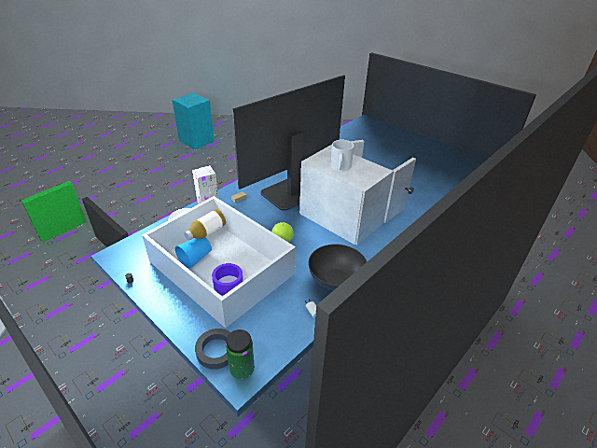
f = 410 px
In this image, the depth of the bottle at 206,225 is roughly 1.34 m.
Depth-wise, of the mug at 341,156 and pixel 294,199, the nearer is the mug at 341,156.
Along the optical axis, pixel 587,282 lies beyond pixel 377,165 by 0.96 m.
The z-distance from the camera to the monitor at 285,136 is 1.54 m.
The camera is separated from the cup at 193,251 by 1.33 m.
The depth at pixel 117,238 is 2.27 m.
